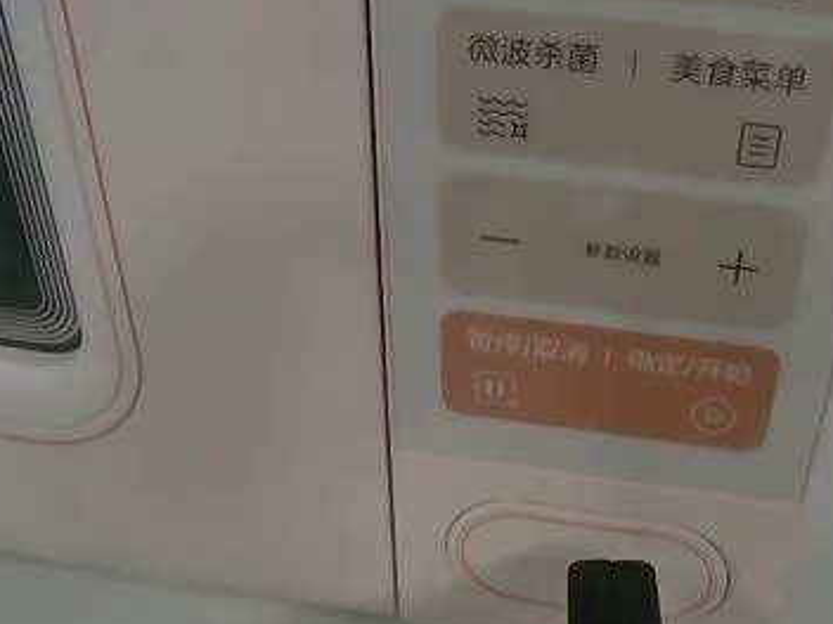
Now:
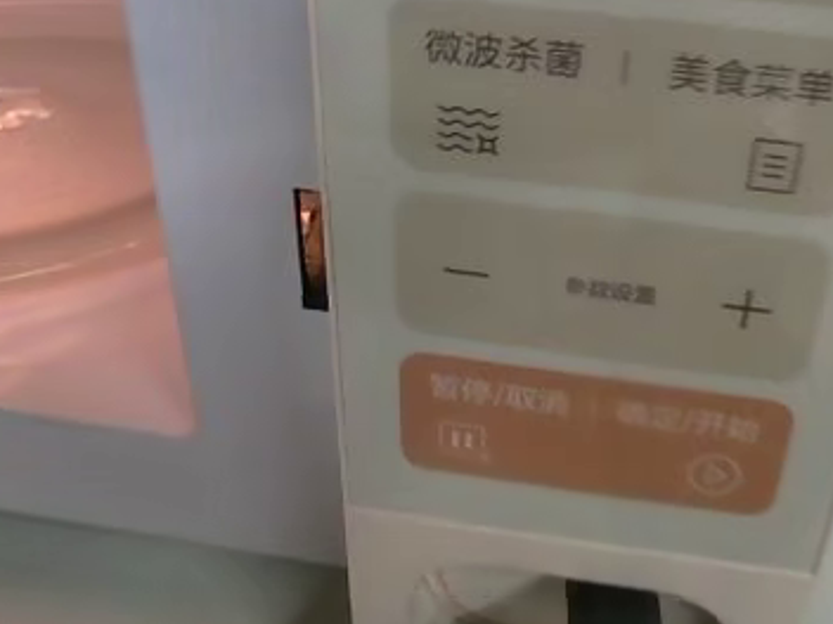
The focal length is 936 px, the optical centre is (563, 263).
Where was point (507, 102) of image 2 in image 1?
[536, 94]
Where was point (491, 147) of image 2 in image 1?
[521, 132]
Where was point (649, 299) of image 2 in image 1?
[655, 260]
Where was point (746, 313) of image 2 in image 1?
[738, 271]
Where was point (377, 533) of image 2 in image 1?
[419, 473]
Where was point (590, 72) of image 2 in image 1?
[604, 68]
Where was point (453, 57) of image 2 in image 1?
[491, 57]
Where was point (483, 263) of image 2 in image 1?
[515, 231]
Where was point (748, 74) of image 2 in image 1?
[736, 69]
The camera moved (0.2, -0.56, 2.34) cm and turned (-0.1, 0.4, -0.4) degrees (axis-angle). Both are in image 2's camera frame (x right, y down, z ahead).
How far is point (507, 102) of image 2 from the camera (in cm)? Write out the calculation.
In image 1: (536, 94)
Lens distortion: small
Corrected for the turn = (536, 94) rotated by (0.1, -0.4, 0.4) degrees = (531, 92)
Shift in x = 531 - 507 = 24 px
Pixels from centre = 531 - 563 = -32 px
Depth = (focal length * move right - pixels from centre * move ahead) / shift = (936 * 0.2 - (-32) * 2.34) / 24 = (187.2 - (-74.88)) / 24 = 262.08 / 24 = 10.9 cm
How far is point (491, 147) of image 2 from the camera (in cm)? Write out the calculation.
In image 1: (521, 132)
Lens distortion: small
Corrected for the turn = (521, 132) rotated by (0.1, -0.4, 0.4) degrees = (515, 130)
Shift in x = 515 - 491 = 24 px
Pixels from centre = 515 - 563 = -48 px
Depth = (focal length * move right - pixels from centre * move ahead) / shift = (936 * 0.2 - (-48) * 2.34) / 24 = (187.2 - (-112.32)) / 24 = 299.52 / 24 = 12.5 cm
